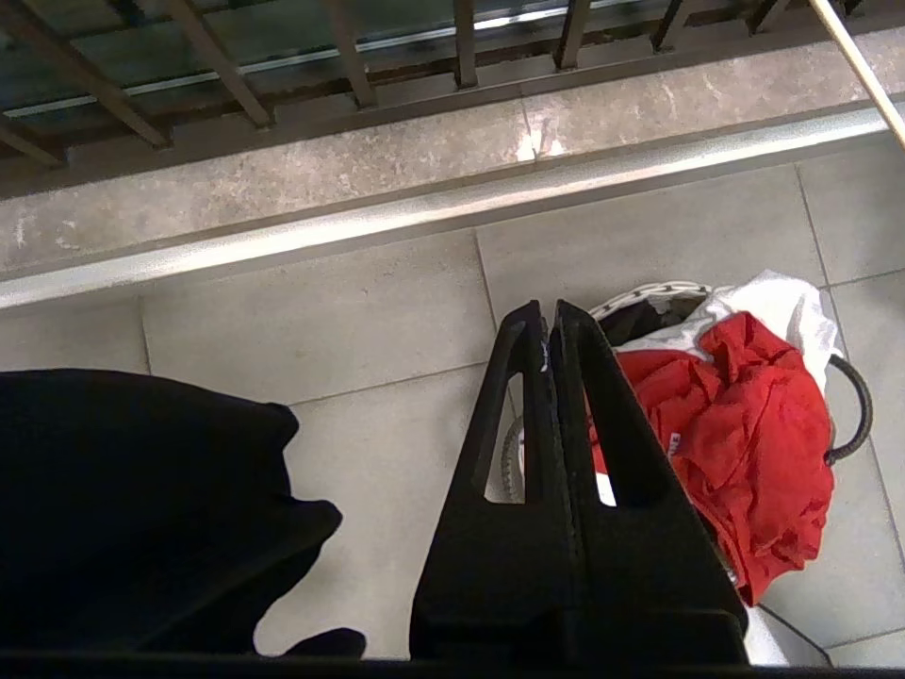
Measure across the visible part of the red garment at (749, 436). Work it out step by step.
Real size ~ 28.6 cm
Opposite edges: (700, 339), (812, 558)
Apparent size = sqrt((812 - 700)**2 + (558 - 339)**2) = 246 px
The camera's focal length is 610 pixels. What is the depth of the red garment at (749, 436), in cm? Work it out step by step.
Distance from the camera = focal length * real size / apparent size = 610 * 28.6 / 246 = 70.9 cm
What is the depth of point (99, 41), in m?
0.620
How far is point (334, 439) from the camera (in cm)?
106.7
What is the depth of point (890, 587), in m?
1.069
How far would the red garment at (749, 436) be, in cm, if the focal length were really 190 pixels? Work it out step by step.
Distance from the camera = focal length * real size / apparent size = 190 * 28.6 / 246 = 22.1 cm
